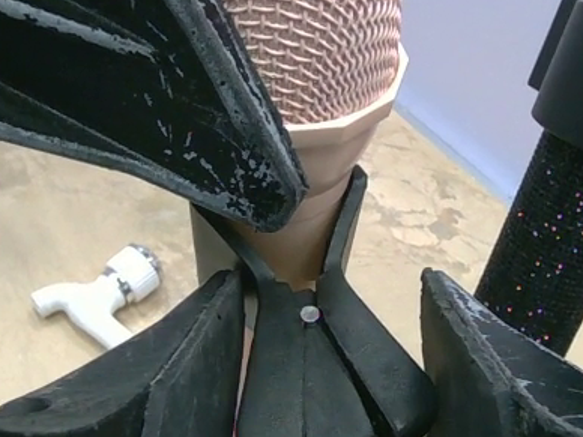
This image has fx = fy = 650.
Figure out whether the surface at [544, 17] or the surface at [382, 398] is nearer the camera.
surface at [382, 398]

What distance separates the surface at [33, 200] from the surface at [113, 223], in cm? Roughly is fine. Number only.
7

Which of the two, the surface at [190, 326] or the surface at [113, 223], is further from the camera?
surface at [113, 223]

